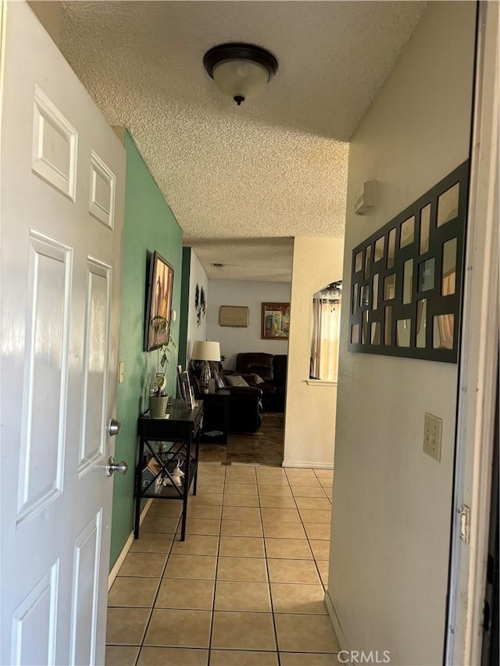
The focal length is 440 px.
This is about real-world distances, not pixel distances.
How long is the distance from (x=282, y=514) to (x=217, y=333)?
5278 mm

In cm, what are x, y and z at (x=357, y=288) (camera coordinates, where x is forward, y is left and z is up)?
(202, -49, 20)

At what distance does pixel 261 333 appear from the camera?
28.1 ft

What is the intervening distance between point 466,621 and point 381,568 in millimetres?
610

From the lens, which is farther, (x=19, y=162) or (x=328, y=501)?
(x=328, y=501)

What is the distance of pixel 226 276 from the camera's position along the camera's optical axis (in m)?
7.91

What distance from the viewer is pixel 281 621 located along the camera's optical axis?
7.06 ft

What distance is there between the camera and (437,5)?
1.27 metres

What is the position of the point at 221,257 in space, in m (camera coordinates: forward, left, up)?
(6.05, 0.39, 1.03)

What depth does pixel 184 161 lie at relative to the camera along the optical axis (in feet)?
8.77

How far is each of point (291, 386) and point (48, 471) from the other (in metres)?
3.82

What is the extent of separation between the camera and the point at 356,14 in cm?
137

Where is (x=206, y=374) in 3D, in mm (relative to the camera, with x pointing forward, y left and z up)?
(5781, 565, -539)

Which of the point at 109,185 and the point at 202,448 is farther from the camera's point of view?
the point at 202,448

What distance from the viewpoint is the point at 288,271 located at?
7035 millimetres

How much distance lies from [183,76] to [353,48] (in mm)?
656

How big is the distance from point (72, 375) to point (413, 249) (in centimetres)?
106

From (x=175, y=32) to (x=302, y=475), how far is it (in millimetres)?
3944

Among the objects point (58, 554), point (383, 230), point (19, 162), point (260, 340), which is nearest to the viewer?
point (19, 162)

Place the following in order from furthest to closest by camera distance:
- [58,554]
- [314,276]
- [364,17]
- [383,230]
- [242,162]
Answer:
[314,276], [242,162], [383,230], [364,17], [58,554]

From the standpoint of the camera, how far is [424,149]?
4.31 ft

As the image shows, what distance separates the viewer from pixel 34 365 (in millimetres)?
977

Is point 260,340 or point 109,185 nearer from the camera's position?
point 109,185
